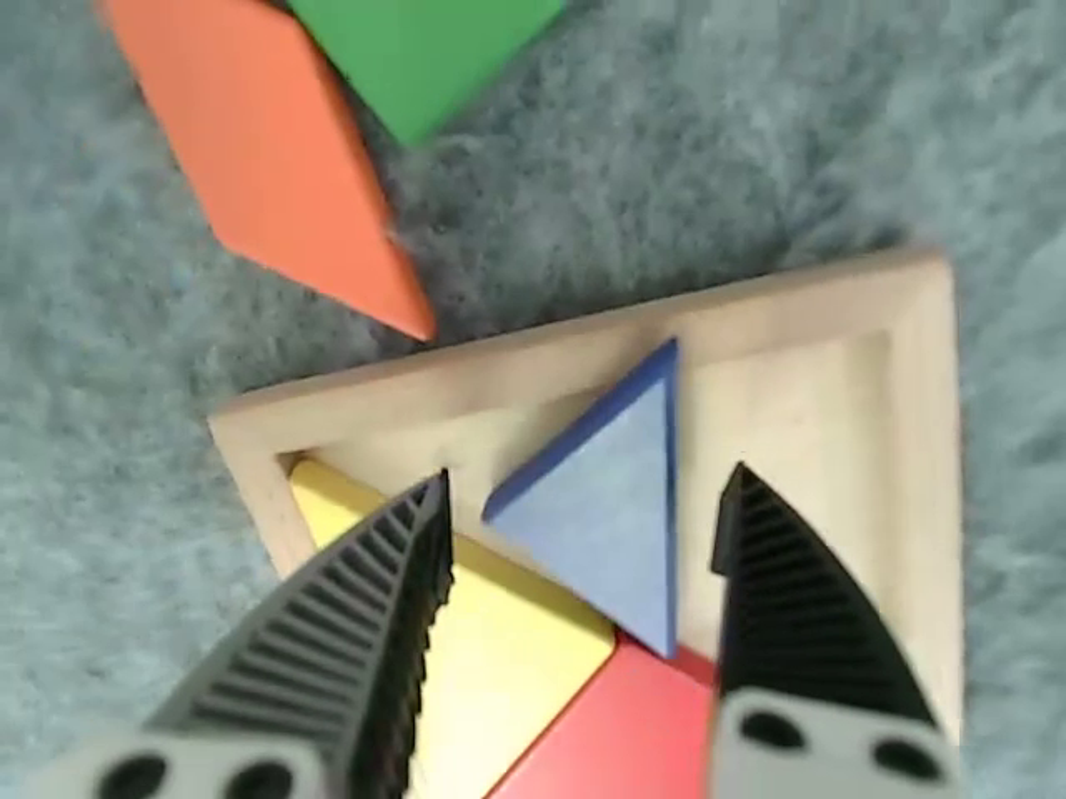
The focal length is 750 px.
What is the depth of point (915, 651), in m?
0.143
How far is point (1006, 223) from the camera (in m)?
0.115
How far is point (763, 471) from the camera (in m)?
0.134
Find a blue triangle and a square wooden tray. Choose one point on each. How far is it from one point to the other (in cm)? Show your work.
Blue triangle: pixel (608, 501), depth ≈ 12.6 cm
Square wooden tray: pixel (800, 318), depth ≈ 11.6 cm
Difference in the image plane ≈ 4.1 cm
Depth difference = 12.6 - 11.6 = 1.0 cm
Total distance = √(difference in the image plane² + depth difference²) = √(4.1² + 1.0²) = 4.2 cm
